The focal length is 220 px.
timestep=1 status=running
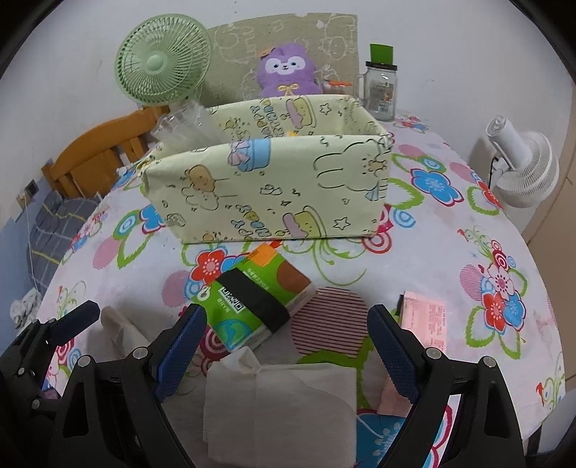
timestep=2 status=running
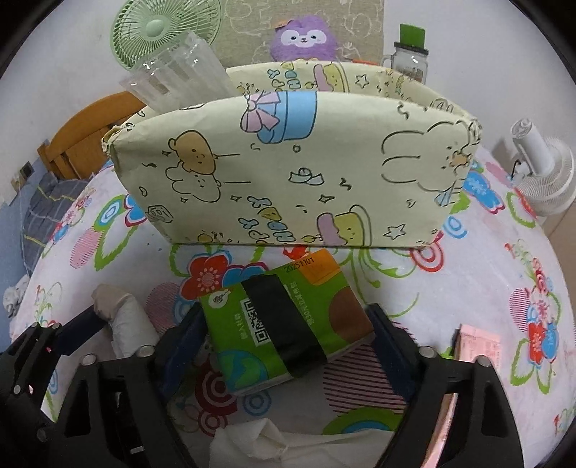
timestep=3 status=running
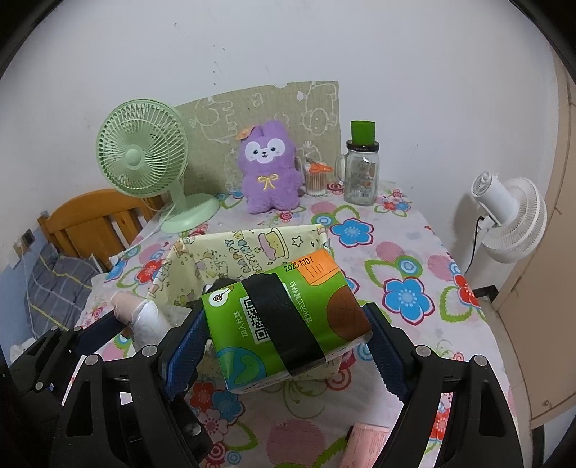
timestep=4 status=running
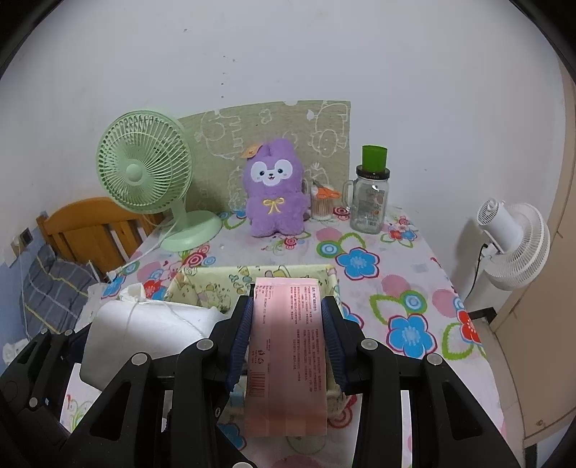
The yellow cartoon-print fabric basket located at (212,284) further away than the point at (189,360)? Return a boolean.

true

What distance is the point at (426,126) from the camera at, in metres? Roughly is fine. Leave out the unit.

0.43

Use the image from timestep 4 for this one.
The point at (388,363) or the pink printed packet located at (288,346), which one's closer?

point at (388,363)

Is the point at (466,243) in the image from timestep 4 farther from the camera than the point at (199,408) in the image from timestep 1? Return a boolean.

true

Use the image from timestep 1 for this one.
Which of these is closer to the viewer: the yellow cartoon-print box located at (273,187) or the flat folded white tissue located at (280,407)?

flat folded white tissue

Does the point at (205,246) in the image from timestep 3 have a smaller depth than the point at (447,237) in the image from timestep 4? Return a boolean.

true

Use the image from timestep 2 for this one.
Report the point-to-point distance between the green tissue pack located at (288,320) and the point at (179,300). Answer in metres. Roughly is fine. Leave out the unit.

0.08

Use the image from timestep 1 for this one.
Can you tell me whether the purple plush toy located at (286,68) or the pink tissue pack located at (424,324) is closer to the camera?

pink tissue pack

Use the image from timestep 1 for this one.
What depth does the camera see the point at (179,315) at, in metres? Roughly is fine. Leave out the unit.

0.16

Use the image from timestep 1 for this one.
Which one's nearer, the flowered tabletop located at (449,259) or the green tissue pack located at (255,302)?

green tissue pack

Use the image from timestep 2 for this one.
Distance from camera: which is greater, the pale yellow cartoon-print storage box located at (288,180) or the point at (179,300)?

point at (179,300)

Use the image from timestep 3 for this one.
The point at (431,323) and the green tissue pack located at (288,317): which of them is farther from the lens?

point at (431,323)

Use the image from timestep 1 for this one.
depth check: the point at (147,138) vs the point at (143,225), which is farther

point at (147,138)

